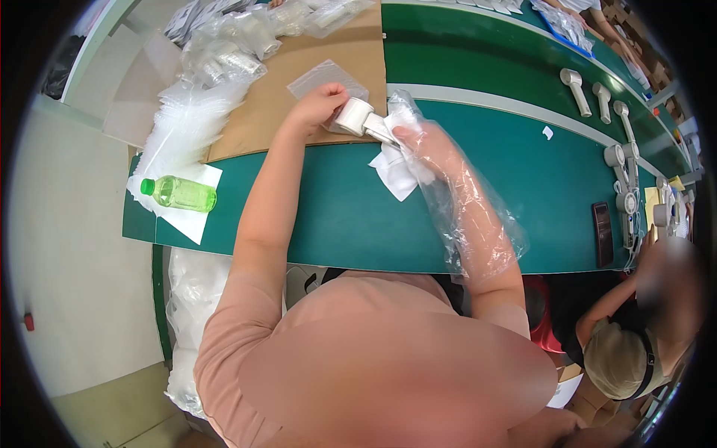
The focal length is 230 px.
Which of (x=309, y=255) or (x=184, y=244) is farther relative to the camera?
(x=184, y=244)

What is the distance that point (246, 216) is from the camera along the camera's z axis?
0.33 m

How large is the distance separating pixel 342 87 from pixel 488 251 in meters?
0.37

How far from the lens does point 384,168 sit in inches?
16.14

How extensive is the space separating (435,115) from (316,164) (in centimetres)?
26.0

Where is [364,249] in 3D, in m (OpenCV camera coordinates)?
(0.009, 0.031, 0.414)

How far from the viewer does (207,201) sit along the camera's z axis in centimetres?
44.6

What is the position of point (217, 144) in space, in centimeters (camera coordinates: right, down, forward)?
(-35.4, -21.9, 46.2)

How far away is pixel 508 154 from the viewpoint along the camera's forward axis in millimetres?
376

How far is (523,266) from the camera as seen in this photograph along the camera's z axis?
14.26 inches

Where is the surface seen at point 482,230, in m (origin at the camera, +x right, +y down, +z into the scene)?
(0.182, -0.002, 0.306)

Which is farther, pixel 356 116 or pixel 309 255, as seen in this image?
pixel 309 255

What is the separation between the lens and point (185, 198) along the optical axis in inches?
14.44

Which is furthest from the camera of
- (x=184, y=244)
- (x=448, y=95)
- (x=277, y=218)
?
(x=184, y=244)

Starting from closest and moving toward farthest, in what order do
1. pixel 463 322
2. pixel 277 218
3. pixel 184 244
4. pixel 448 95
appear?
1. pixel 463 322
2. pixel 277 218
3. pixel 448 95
4. pixel 184 244

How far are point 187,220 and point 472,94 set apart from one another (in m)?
0.74

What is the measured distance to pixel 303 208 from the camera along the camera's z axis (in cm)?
45.4

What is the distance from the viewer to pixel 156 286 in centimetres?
122.7

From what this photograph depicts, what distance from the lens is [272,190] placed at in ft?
1.08

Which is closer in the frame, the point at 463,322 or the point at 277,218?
the point at 463,322

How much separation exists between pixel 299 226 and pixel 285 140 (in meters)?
0.18

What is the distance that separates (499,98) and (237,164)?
61.4 cm

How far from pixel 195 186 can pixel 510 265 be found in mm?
620
